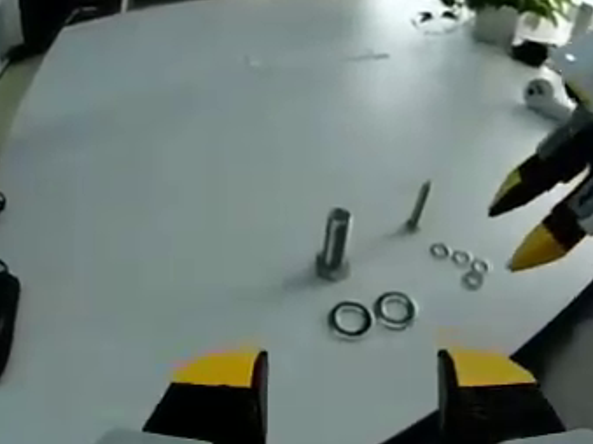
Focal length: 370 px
**Is point (422, 18) farther from the camera than point (165, 219)?**
Yes

**Can you tell how far point (105, 93) is from the camera?**
53.6 centimetres

**Point (378, 13) or point (558, 49), which one's closer?**
Point (558, 49)

**which is deeper point (261, 215) or point (95, 317)**
Point (261, 215)

**Please estimate how far point (422, 18) lies from point (261, 215).**
71.8 centimetres

